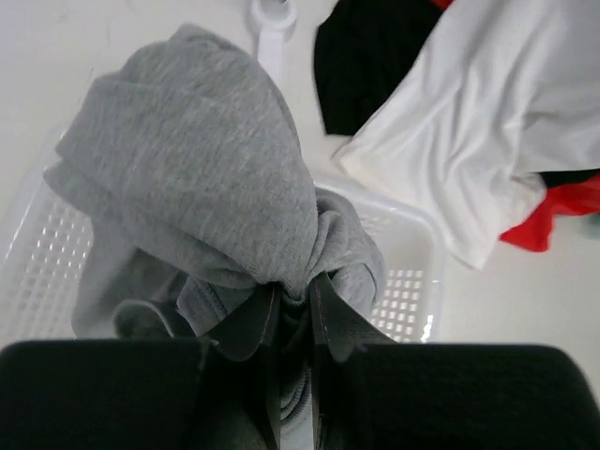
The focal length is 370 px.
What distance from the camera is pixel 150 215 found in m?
0.119

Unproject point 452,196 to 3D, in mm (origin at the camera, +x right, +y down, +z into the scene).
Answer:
(174, -40, 425)

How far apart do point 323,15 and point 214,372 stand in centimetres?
51.8

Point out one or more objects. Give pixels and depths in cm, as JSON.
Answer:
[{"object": "grey cloth", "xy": [207, 179], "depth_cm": 11.6}, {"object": "basket", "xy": [412, 282], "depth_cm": 33.4}]

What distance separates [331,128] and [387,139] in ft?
0.221

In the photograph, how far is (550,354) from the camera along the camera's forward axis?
0.109ft

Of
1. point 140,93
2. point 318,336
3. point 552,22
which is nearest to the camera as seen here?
point 318,336

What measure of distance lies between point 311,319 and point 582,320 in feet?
1.662

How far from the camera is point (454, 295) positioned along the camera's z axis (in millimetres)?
431

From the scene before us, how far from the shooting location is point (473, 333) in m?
0.427

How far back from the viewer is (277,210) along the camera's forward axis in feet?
0.389

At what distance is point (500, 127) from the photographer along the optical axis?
0.401 meters

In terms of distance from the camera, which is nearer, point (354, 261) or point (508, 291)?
point (354, 261)

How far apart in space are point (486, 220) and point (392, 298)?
16.5 centimetres

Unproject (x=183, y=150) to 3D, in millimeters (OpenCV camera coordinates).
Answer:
(-39, -26, 120)

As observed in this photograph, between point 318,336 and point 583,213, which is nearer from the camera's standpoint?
point 318,336

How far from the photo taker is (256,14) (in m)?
0.423

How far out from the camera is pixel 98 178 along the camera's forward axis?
4.89 inches
